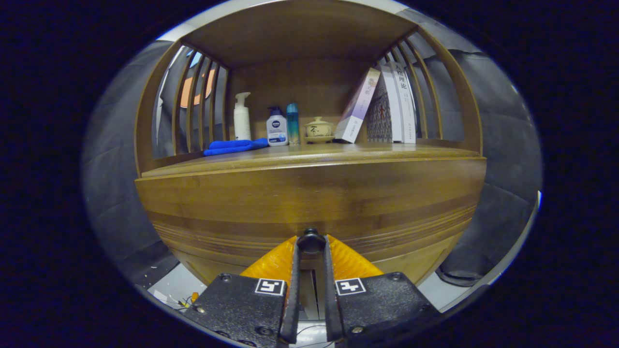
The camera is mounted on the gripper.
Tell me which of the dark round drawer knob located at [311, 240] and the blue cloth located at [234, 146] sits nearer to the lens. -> dark round drawer knob
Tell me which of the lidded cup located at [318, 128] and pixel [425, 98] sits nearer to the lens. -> pixel [425, 98]
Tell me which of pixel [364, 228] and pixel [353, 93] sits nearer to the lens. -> pixel [364, 228]
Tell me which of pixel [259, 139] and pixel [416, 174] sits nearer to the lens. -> pixel [416, 174]
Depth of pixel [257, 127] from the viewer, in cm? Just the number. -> 45.7
